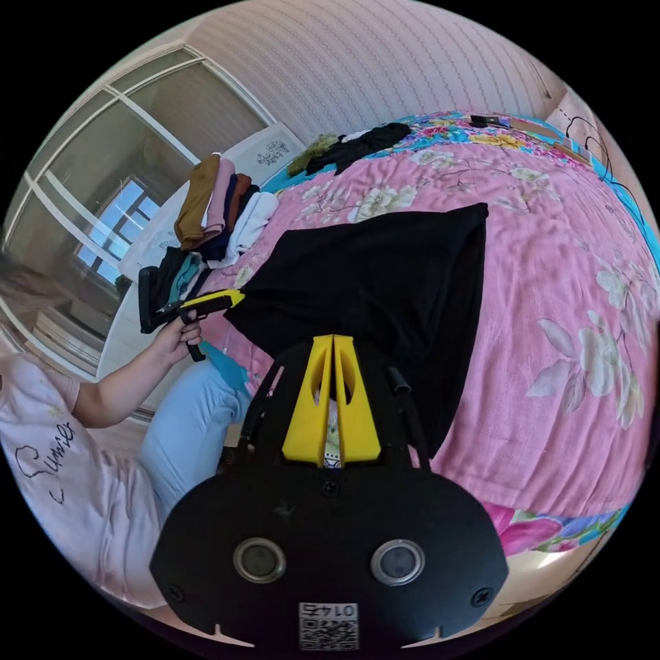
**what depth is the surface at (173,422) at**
29.6 centimeters

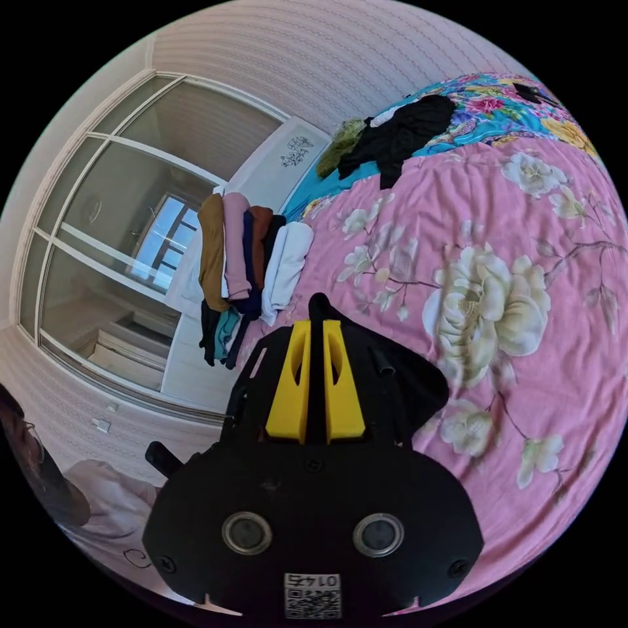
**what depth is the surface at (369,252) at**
32.7 centimeters

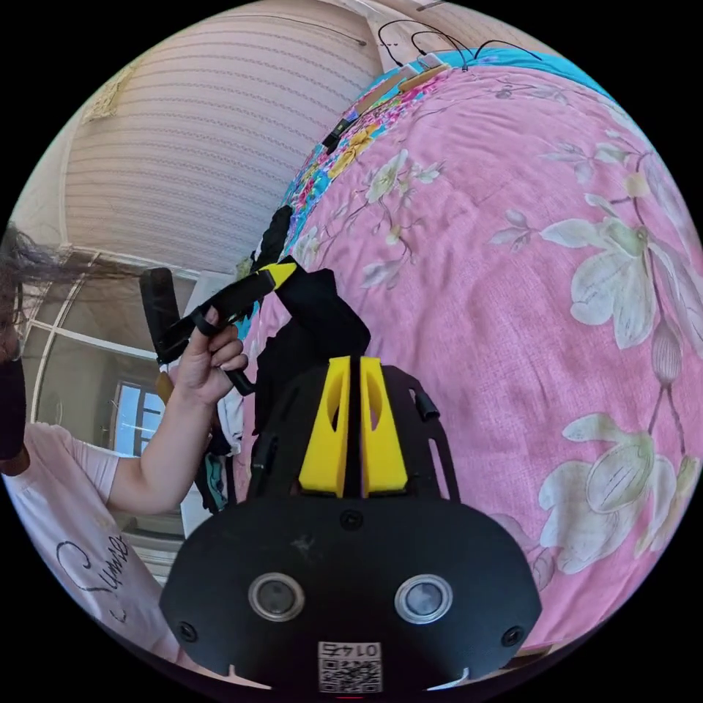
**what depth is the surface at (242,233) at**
133.6 centimeters

